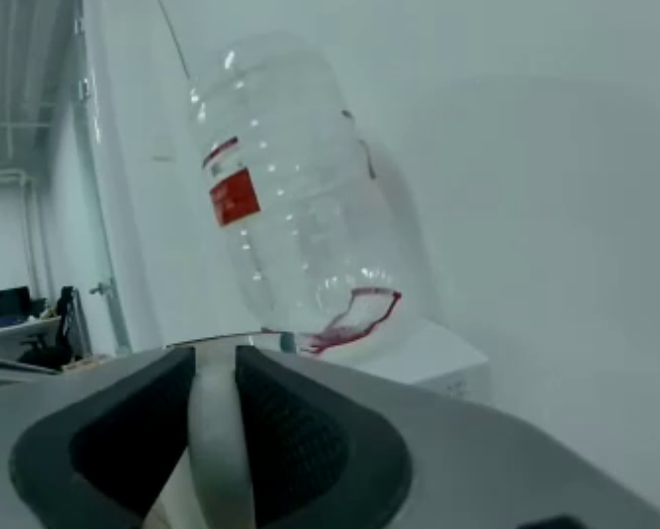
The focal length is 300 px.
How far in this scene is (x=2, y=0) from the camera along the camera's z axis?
31.66 inches

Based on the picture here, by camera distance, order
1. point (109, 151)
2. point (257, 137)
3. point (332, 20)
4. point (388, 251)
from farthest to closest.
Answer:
1. point (109, 151)
2. point (332, 20)
3. point (388, 251)
4. point (257, 137)

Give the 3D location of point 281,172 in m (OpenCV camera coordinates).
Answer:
(-0.054, -0.108, 0.343)

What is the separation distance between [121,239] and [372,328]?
0.736 metres

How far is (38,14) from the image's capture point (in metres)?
1.110

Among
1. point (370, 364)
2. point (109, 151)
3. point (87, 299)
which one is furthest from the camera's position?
point (87, 299)

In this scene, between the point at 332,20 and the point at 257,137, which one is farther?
the point at 332,20

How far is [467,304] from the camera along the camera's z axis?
0.569m

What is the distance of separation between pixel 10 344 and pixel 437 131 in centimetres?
437.6

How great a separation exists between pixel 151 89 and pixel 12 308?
3.756 m

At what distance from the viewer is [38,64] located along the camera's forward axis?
4.969ft

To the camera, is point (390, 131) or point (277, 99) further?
point (390, 131)

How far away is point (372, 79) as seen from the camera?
1.776ft

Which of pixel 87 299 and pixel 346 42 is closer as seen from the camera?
pixel 346 42

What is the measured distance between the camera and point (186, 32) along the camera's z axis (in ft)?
2.427

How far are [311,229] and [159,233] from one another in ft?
2.259

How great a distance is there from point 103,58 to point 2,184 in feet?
13.162

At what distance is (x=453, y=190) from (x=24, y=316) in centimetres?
441.5

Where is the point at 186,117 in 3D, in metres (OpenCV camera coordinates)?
(-0.450, -0.486, 0.823)

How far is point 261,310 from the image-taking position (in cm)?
43.3

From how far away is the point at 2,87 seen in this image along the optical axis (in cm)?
146.1

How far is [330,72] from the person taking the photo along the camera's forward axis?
1.258 ft

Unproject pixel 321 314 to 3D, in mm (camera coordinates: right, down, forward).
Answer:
(-11, 67, 416)
